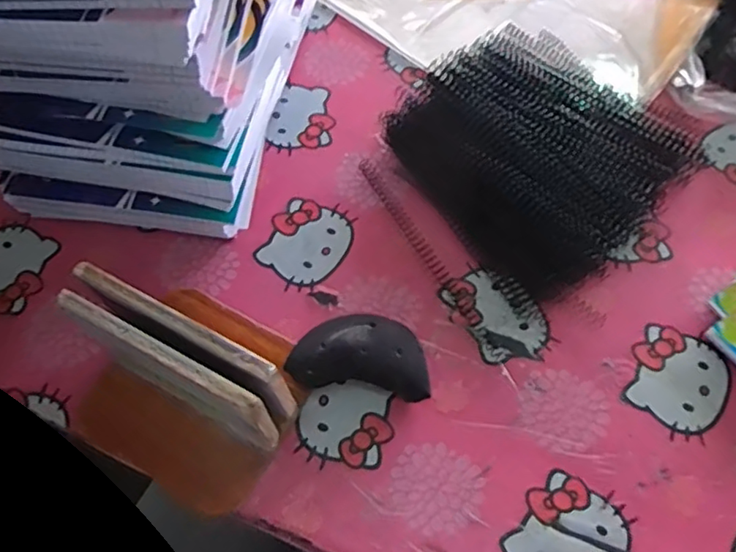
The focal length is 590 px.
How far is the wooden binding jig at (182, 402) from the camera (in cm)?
40.7
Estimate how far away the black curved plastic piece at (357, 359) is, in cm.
45.5
